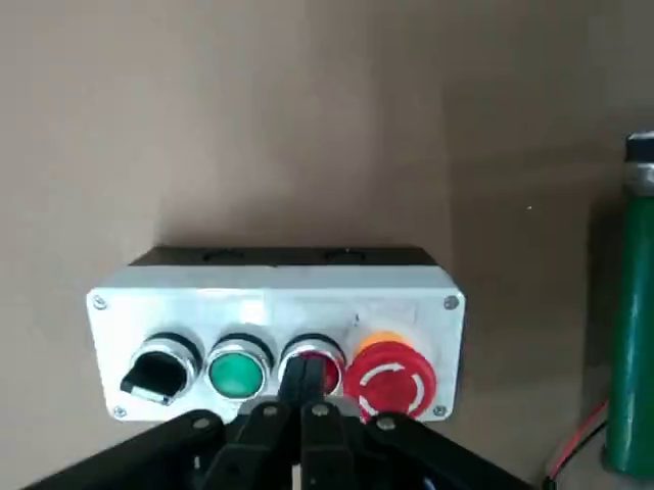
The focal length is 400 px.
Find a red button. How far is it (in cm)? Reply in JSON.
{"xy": [389, 377], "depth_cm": 16.2}
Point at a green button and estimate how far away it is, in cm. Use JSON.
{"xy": [235, 373], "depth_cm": 17.3}
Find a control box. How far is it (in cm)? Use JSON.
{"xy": [198, 327], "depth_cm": 17.8}
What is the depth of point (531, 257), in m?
0.240
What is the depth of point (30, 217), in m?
0.230
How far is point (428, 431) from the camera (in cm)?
10.1
